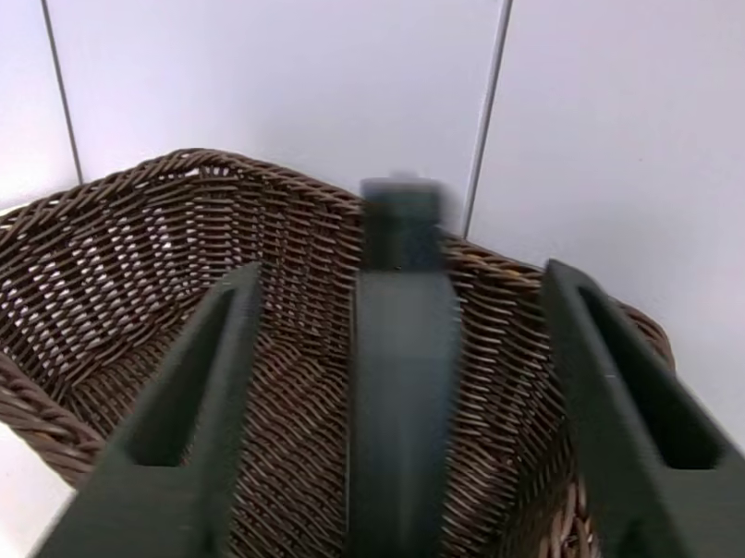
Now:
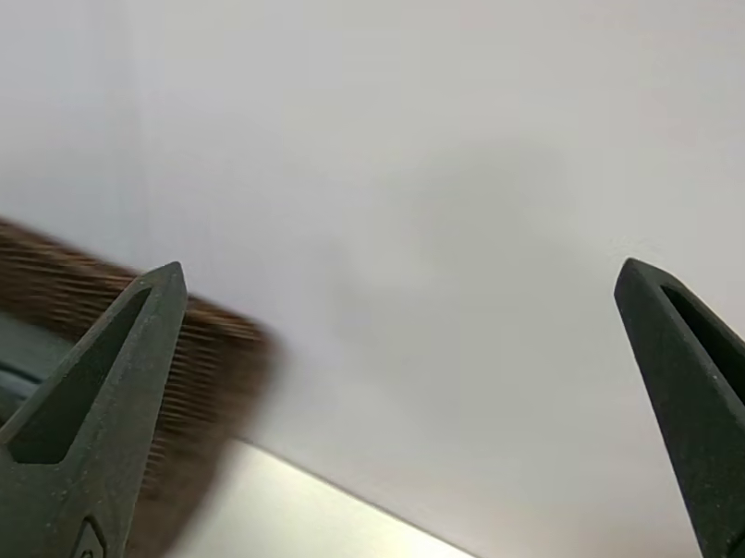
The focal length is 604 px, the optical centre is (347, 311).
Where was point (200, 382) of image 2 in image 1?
[525, 380]
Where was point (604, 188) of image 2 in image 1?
out of view
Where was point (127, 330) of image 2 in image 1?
on the gripper
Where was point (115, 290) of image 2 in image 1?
[429, 257]
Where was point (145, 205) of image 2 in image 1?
[501, 152]
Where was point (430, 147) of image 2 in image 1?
out of view
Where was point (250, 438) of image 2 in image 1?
hidden
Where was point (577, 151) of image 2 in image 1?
out of view
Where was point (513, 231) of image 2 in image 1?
out of view
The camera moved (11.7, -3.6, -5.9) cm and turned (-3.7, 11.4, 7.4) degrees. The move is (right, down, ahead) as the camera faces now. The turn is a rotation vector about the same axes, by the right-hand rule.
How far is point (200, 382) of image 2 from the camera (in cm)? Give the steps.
In image 1: (525, 380)
Lens distortion: small
Corrected for the turn = (525, 380) rotated by (3.7, -11.4, -7.4) degrees = (404, 324)
Disparity in x = 404 - 200 = 204 px
Pixels from centre = 404 - 347 = 57 px
Depth = (focal length · move right - pixels from centre · move ahead) / disparity = (604 · 11.7 - 57 · (-5.9)) / 204 = (7066.8 - (-336.3)) / 204 = 7403.1 / 204 = 36.3 cm
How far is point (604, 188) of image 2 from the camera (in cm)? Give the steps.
In image 1: out of view, so can't triangulate
Depth ≈ 21.5 cm
